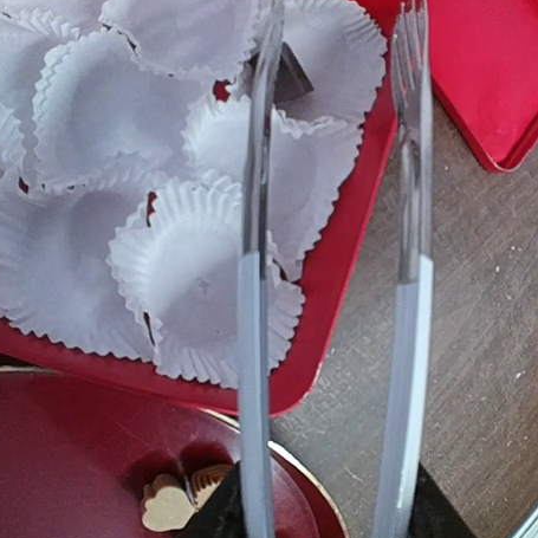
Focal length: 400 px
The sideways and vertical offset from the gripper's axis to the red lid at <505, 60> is 130 mm right and 128 mm up.
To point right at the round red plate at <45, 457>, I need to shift 132 mm left and 51 mm down.
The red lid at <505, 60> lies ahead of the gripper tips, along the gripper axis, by 223 mm.
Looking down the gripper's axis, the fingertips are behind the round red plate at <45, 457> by 30 mm.
